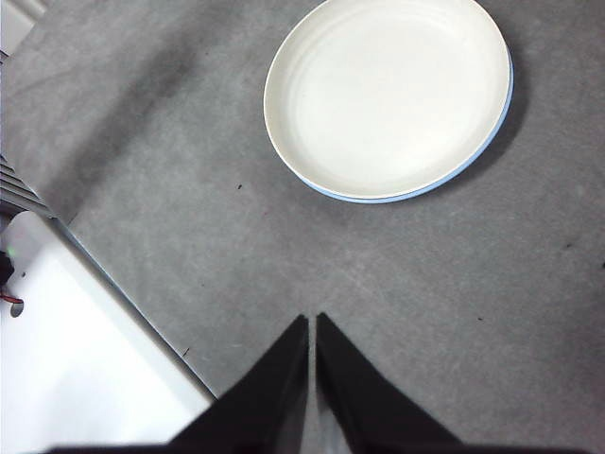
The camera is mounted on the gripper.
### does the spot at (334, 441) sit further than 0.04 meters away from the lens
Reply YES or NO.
YES

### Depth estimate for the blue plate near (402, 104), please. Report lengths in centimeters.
37.0 centimeters

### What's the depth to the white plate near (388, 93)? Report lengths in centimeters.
37.9 centimeters

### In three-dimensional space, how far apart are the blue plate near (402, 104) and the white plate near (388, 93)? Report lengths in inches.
0.7 inches

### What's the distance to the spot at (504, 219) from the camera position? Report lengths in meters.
0.315 meters

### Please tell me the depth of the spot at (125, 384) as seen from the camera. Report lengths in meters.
0.385 meters

